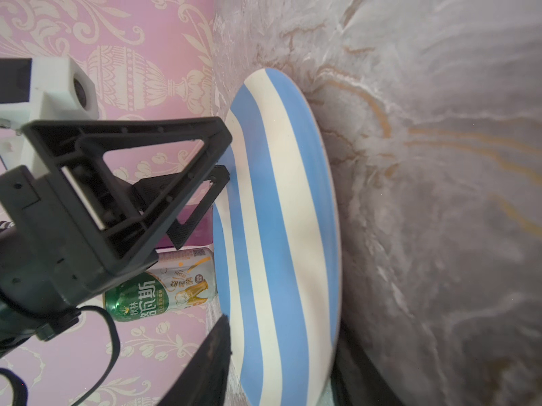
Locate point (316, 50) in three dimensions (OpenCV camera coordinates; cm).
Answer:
(2.2, -6.7, 10.6)

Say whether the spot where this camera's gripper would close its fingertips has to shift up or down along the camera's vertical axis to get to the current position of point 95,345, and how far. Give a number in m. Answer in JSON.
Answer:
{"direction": "down", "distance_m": 0.171}

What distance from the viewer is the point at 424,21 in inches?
2.43

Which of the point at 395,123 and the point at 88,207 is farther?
the point at 88,207

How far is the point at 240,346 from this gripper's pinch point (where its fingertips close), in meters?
0.11

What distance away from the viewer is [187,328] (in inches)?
17.75

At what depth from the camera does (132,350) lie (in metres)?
0.42

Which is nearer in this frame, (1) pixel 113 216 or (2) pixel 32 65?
(1) pixel 113 216

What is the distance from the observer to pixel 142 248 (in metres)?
0.10

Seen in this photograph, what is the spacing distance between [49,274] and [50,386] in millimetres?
447

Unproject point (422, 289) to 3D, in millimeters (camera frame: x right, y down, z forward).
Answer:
(43, 23, 64)

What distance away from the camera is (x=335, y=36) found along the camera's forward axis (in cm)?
9.4

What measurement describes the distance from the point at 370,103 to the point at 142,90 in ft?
1.23

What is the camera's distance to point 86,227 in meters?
0.09

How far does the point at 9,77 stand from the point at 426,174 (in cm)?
21.8

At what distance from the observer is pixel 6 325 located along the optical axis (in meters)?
0.12

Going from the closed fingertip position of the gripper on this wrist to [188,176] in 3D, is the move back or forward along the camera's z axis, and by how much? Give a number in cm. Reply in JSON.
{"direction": "forward", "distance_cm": 2.1}

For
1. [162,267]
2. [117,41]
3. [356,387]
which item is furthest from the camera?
[117,41]

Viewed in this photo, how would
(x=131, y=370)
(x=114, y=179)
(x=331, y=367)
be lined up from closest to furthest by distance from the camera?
(x=331, y=367)
(x=114, y=179)
(x=131, y=370)

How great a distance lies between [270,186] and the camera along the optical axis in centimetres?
13.7

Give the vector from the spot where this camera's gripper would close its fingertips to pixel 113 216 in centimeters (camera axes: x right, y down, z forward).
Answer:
(-7.0, -4.3, 0.5)

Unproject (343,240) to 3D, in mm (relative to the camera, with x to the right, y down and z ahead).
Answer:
(30, 14, 92)

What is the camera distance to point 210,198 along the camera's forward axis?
0.21 m

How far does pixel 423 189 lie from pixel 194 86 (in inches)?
15.61

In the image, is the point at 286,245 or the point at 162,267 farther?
the point at 162,267

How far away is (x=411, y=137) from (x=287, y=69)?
0.09m
